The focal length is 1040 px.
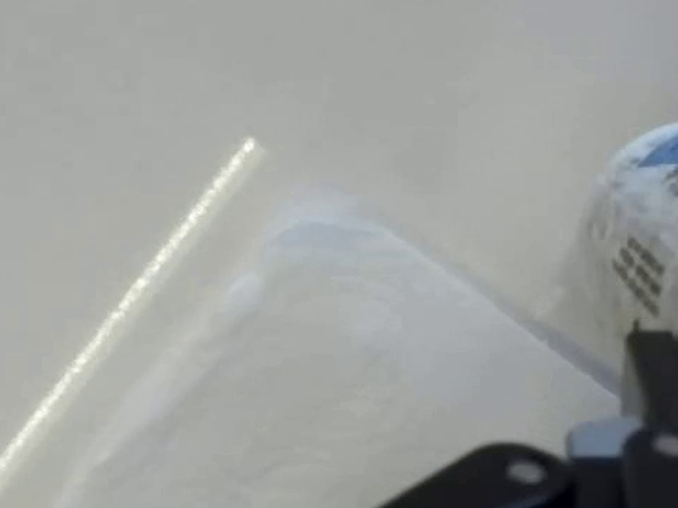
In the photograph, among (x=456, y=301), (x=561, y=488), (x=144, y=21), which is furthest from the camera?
(x=456, y=301)

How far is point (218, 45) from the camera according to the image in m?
0.27

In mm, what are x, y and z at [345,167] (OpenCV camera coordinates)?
(2, -23, 281)

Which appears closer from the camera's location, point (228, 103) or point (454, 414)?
point (228, 103)

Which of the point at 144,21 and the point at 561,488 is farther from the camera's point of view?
the point at 144,21

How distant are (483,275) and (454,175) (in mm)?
31

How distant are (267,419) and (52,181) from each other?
0.09m

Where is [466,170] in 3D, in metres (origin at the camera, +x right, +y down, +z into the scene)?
(0.035, -0.023, 0.282)

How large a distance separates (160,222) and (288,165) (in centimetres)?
3.7

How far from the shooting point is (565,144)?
0.28 meters

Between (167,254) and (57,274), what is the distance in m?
0.03

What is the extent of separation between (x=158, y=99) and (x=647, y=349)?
160 mm

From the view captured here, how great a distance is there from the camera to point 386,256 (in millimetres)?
289

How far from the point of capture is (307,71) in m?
0.27

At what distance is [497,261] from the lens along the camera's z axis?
0.29 m

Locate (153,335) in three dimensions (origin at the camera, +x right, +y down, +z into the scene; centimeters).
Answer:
(-5.0, 2.3, 29.5)

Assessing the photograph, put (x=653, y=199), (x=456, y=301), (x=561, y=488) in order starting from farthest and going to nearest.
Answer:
(x=456, y=301) > (x=653, y=199) > (x=561, y=488)

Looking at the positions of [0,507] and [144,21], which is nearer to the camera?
[144,21]

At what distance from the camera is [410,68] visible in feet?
0.90

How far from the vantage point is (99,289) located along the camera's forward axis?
0.952ft

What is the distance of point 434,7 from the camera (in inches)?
10.54

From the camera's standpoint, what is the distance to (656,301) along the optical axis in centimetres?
17.8

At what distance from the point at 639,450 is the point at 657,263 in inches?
2.68
